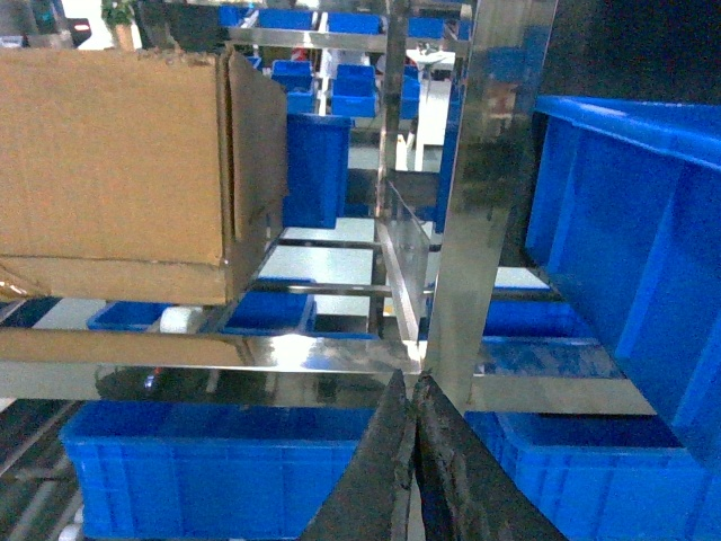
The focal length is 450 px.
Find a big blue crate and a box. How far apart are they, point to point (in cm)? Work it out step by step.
Big blue crate: pixel (166, 470), depth ≈ 56.3 cm
Box: pixel (136, 200), depth ≈ 34.3 cm
Gap across the image ≈ 31.1 cm
Depth gap = 56.3 - 34.3 = 22.0 cm
Straight-line distance = sqrt(gap across the image^2 + depth gap^2) = sqrt(31.1^2 + 22.0^2) = 38.1 cm
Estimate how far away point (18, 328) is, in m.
0.335
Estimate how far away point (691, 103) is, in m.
0.483
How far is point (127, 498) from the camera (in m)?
0.584
